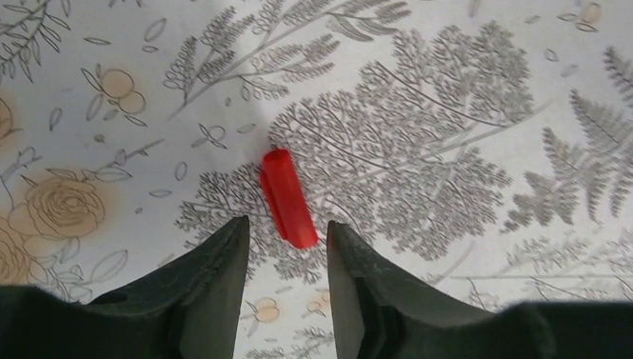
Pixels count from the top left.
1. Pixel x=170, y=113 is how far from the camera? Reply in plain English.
That's 13.9 centimetres.
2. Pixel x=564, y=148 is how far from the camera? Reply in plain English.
That's 18.8 centimetres.
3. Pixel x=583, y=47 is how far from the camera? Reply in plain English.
That's 16.7 centimetres.
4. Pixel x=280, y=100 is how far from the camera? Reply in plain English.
That's 14.7 centimetres.
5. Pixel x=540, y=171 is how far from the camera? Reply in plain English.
That's 19.1 centimetres.
